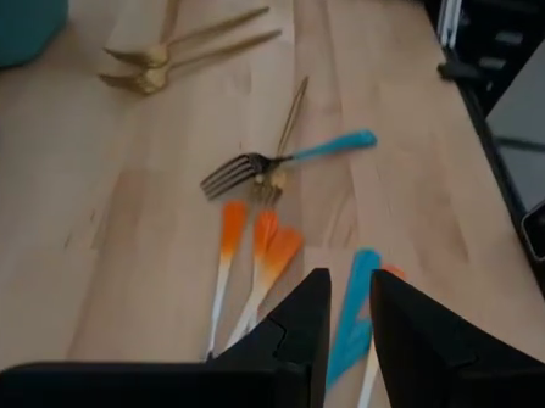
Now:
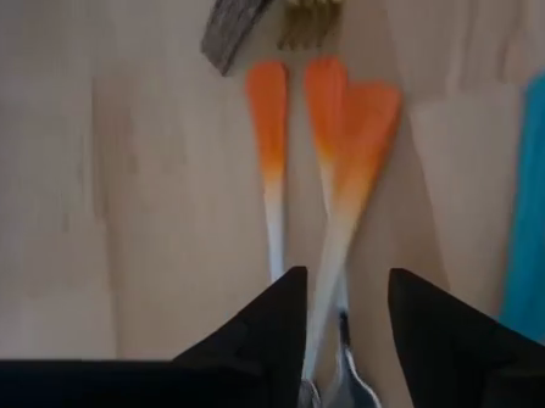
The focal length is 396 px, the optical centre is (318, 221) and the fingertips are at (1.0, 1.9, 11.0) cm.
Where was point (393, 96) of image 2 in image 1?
[299, 239]
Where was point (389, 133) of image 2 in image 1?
[293, 253]
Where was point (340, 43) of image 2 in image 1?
[277, 205]
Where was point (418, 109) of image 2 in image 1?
[308, 247]
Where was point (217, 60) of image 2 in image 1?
[208, 191]
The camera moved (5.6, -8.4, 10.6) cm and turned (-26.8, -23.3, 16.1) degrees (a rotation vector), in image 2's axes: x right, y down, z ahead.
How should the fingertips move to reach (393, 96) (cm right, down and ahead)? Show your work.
Same point in image 1: (299, 239)
Lens distortion: small
Without the rotation = (299, 239) rotated by (26.8, 23.3, -16.1) degrees = (451, 17)
Parallax in y = 17 - 96 = -79 px
Pixels from centre = 17 - 221 = -204 px
Depth = (focal length * move down - pixels from centre * move ahead) / parallax = (396 * (-8.4) - (-204) * 10.6) / (-79) = (-3326.4 - (-2162.4)) / (-79) = -1164 / (-79) = 14.7 cm
Right of the camera = (x - centre x) * depth / focal length = (393 - 318) * 14.7 / 396 = 2.8 cm
Down from the camera = (y - centre y) * depth / focal length = (96 - 221) * 14.7 / 396 = -4.6 cm
Offset = (right, down, depth) - fingertips = (2.8, -4.6, 14.7) - (1.0, 1.9, 11.0) = (1.8, -6.5, 3.7) cm
Would closing now pinch that exact spot? no
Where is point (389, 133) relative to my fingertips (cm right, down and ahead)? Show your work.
Same point in image 1: (293, 253)
Lens distortion: small
Without the rotation = (293, 253) rotated by (26.8, 23.3, -16.1) degrees = (447, 36)
Parallax in y = 36 - 133 = -97 px
Pixels from centre = 36 - 221 = -185 px
Depth = (focal length * move down - pixels from centre * move ahead) / parallax = (396 * (-8.4) - (-185) * 10.6) / (-97) = (-3326.4 - (-1961)) / (-97) = -1365.4 / (-97) = 14.1 cm
Right of the camera = (x - centre x) * depth / focal length = (389 - 318) * 14.1 / 396 = 2.5 cm
Down from the camera = (y - centre y) * depth / focal length = (133 - 221) * 14.1 / 396 = -3.1 cm
Offset = (right, down, depth) - fingertips = (2.5, -3.1, 14.1) - (1.0, 1.9, 11.0) = (1.5, -5.0, 3.1) cm
Would closing now pinch that exact spot? no
